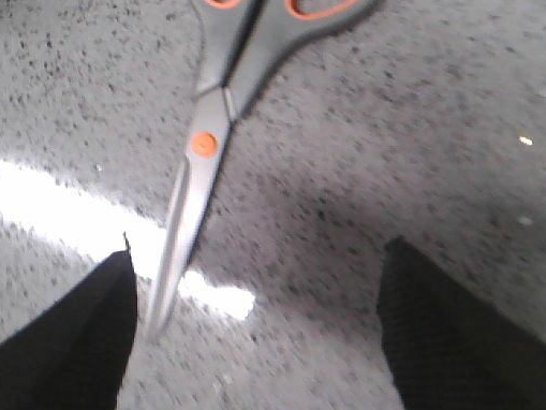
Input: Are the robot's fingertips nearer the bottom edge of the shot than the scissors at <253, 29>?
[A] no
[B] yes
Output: [B]
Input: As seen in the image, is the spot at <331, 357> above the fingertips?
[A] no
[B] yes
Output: [A]
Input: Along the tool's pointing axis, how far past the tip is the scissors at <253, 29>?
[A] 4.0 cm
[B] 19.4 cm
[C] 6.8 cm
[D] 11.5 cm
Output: [D]
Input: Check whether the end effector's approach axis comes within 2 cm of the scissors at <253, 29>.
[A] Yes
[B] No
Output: [B]
